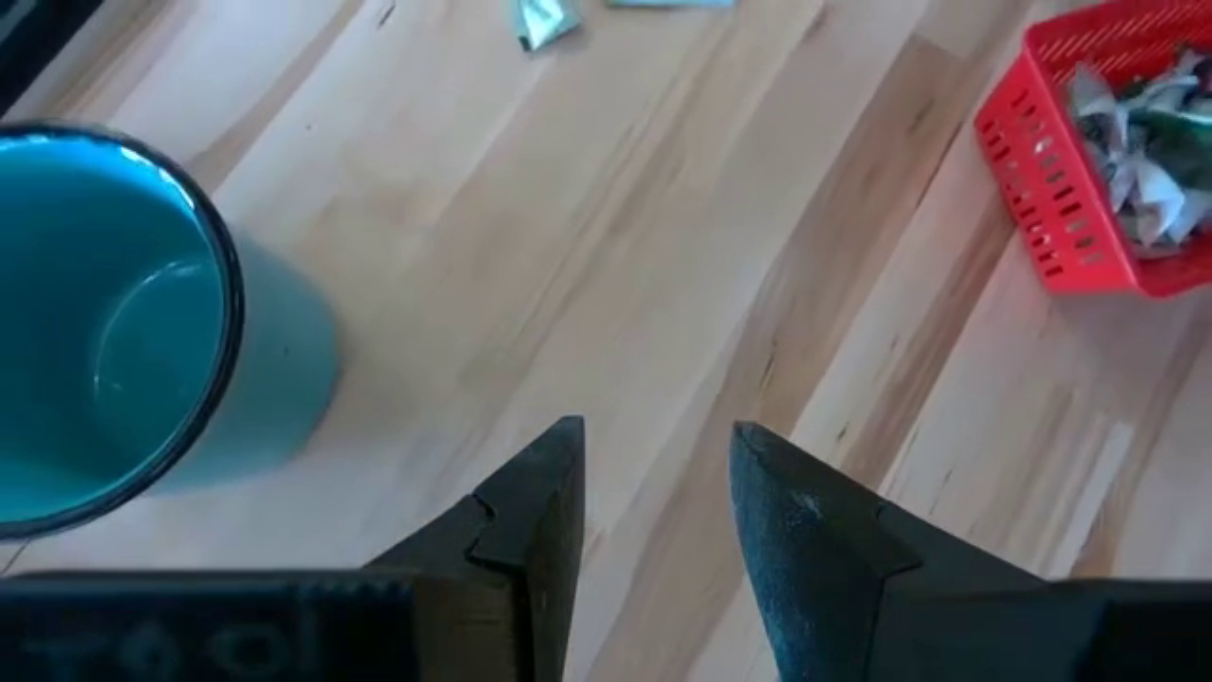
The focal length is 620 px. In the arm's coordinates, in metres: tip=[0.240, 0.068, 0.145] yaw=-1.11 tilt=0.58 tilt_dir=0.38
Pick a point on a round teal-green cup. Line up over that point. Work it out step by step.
Round teal-green cup: at (114, 324)
Going straight down, the gripper lands at: (618, 473)
Offset right in the picture ≈ -0.200 m
Offset up in the picture ≈ 0.057 m
Picture right, in the arm's axes = (cos(yaw), sin(yaw)) = (cos(-1.11), sin(-1.11)) = (0.445, -0.896)
Picture up, in the arm's axes = (-sin(yaw), cos(yaw)) = (0.896, 0.445)
Move = offset right × picture right + offset up × picture up = -0.200 × (0.445, -0.896) + 0.057 × (0.896, 0.445) = (-0.038, 0.205) m
New position = tip + move = (0.240, 0.068) + (-0.038, 0.205) = (0.202, 0.273) m
Length of the move = √((-0.038)² + 0.205²) = 0.208 m
Already lined up (within 0.02 m)? 0.208 ≥ 0.02, so no
